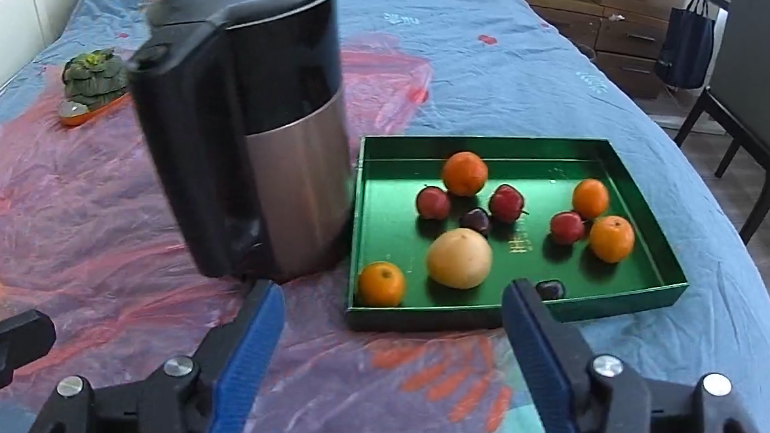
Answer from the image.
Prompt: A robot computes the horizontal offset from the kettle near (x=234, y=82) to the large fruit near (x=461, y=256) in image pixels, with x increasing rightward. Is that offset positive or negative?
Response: positive

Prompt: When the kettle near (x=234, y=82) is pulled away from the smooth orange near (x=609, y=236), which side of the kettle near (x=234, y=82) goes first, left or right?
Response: left

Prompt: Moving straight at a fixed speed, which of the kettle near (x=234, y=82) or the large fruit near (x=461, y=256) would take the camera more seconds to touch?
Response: the large fruit

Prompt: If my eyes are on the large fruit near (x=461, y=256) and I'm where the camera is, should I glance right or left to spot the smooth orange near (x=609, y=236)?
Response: right

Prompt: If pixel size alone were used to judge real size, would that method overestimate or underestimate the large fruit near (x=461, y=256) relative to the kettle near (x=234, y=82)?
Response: underestimate

